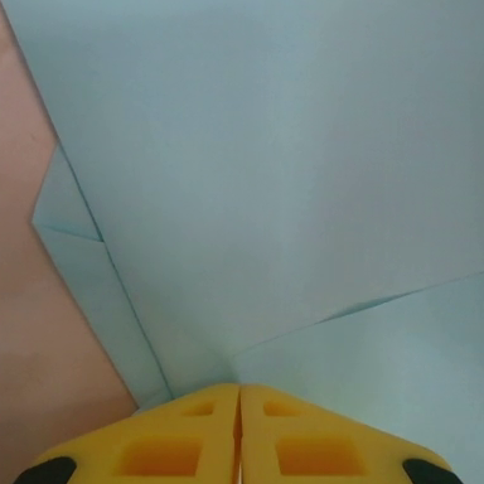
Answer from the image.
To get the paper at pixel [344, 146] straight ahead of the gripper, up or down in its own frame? Up.
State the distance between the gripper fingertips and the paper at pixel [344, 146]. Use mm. 54 mm.
